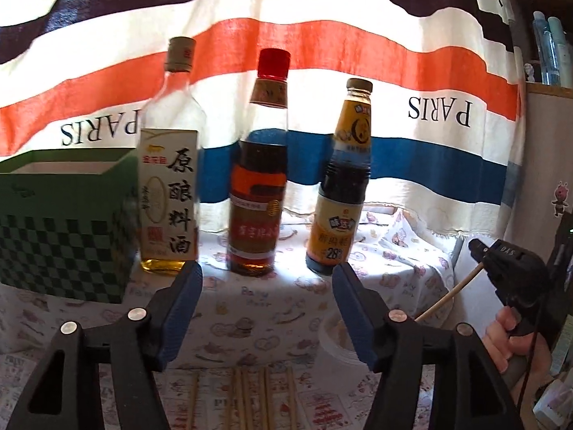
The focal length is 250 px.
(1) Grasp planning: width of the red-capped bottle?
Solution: Looks like 53 millimetres.
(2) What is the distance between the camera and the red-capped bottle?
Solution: The depth is 258 millimetres.
